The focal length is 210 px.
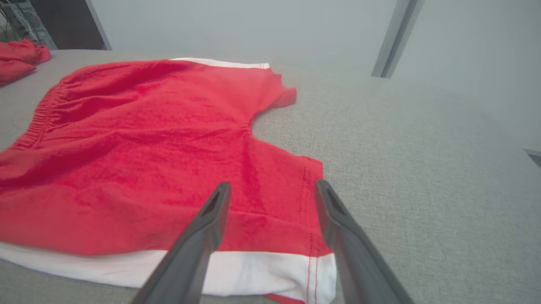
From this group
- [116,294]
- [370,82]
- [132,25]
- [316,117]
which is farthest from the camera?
[132,25]

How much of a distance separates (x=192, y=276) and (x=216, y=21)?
76.0cm

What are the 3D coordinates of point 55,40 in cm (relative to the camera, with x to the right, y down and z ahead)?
(-117.0, -70.3, 106.3)

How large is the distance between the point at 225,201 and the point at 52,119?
0.827 feet

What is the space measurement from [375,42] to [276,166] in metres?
0.619

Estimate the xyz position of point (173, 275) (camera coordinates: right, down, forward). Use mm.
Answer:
(-28, 31, 61)

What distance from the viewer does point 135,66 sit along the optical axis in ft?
0.864

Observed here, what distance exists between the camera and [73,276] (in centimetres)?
14.7

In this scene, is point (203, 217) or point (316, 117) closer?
point (203, 217)

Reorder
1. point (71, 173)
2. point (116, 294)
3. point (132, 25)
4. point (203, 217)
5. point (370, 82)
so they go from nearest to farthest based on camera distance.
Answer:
point (203, 217) < point (116, 294) < point (71, 173) < point (370, 82) < point (132, 25)

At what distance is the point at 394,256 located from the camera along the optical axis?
0.160 metres

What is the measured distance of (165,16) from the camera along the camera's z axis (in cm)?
64.2

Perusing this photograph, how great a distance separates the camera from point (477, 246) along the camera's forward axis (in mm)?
167

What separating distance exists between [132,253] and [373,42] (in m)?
0.733

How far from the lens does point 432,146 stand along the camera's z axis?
0.245 m

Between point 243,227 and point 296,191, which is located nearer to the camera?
point 243,227

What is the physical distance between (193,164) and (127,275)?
0.329 feet

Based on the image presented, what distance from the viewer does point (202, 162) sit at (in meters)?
0.200

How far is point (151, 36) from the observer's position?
0.697 metres

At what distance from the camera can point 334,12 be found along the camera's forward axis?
1.830 feet

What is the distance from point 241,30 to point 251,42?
0.138ft

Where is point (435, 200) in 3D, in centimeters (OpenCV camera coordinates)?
(15.7, 2.9, 19.4)

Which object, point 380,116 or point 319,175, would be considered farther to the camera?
point 380,116
